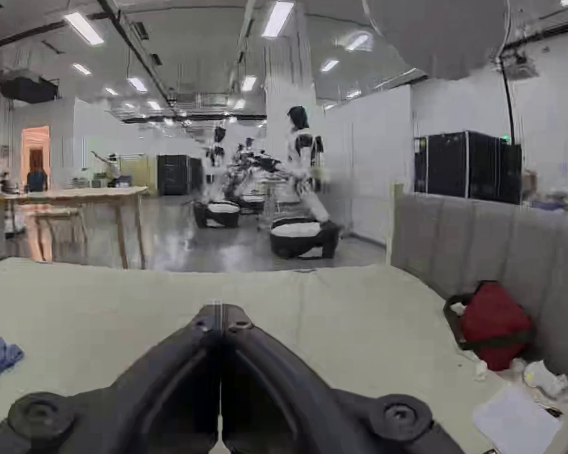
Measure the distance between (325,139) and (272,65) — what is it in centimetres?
309.9

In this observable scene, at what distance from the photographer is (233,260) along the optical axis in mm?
2592

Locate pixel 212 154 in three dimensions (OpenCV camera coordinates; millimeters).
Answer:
(-1026, -1061, 3641)

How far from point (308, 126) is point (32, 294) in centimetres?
273.3

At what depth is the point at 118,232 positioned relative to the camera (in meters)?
1.703

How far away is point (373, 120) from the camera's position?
9.424 ft

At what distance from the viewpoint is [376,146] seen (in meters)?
2.922

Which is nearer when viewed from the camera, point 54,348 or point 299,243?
point 54,348

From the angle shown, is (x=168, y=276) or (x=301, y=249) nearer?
(x=168, y=276)

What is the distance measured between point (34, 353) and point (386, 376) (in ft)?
2.739

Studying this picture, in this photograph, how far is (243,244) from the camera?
126.23 inches

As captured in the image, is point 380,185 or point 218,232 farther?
point 218,232

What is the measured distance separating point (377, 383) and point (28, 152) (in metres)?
8.699

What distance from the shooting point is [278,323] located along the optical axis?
0.748 metres

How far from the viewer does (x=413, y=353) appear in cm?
58.6

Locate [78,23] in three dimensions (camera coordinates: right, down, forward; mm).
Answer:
(-3037, -3200, 2307)

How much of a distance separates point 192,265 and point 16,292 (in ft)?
5.968

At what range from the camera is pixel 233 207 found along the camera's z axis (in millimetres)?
3889

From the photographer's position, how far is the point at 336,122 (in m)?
3.579

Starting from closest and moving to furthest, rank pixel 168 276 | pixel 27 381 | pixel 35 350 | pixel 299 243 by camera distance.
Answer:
pixel 27 381, pixel 35 350, pixel 168 276, pixel 299 243

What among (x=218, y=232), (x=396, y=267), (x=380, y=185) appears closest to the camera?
(x=396, y=267)

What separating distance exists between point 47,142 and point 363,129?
24.924 feet

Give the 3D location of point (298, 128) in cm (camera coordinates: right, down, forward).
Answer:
(17.5, -100.5, 258.2)
